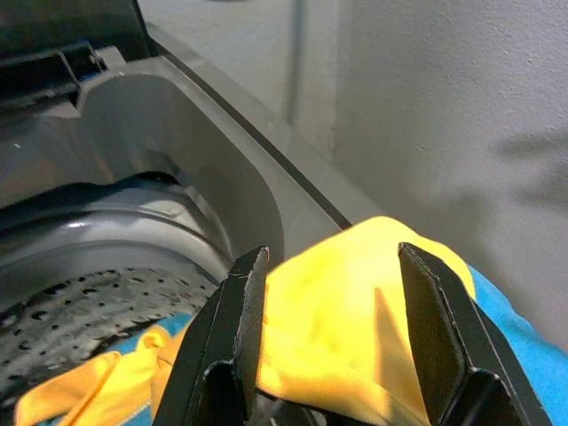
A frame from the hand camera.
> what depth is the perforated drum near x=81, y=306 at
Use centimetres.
Close to 45.0 cm.
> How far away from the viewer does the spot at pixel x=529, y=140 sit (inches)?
I'd estimate 17.5 in.
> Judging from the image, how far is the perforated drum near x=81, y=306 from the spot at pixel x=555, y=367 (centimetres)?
Just about 48.5 cm.
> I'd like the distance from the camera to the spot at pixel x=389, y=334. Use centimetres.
Around 11.2 cm.
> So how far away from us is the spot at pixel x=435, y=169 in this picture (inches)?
The camera is 23.2 in from the spot at pixel x=435, y=169.
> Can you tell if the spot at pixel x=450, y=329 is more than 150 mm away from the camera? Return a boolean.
False
